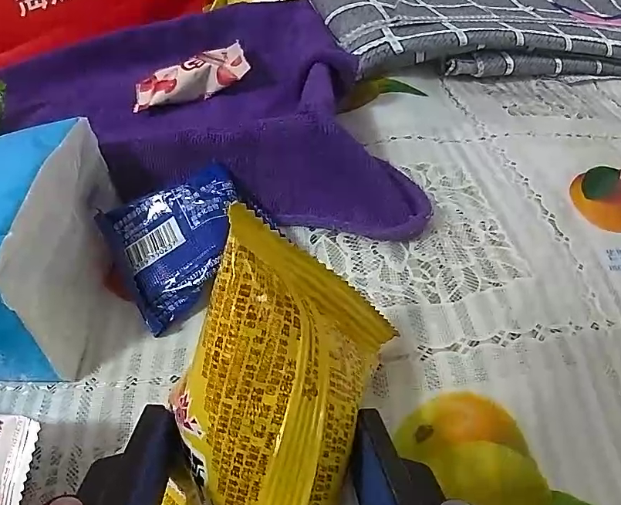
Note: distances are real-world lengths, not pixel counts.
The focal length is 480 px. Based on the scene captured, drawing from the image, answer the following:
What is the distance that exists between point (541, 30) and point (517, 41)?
1.24 inches

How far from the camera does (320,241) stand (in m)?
0.183

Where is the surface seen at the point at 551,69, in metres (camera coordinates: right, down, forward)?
(0.168, -0.128, 0.280)

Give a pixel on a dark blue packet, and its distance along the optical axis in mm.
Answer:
(174, 245), 161 mm

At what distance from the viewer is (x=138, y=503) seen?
0.076 m

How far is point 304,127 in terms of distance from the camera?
178 millimetres

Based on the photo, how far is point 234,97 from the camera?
0.273m

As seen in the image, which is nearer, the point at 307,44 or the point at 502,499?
the point at 502,499

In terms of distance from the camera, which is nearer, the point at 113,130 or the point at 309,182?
the point at 309,182

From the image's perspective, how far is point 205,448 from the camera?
95 millimetres

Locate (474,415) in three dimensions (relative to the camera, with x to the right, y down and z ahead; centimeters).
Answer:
(4.8, 4.5, 12.5)

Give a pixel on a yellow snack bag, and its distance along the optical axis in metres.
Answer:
(275,384), 0.098 metres

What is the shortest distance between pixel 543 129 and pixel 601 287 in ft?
0.382

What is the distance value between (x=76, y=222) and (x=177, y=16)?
0.865 ft

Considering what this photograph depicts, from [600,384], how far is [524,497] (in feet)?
0.154

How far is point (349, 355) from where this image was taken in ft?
0.362

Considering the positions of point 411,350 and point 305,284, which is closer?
point 305,284

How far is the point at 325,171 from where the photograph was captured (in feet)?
0.588

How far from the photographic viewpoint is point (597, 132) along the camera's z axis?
23.5 cm
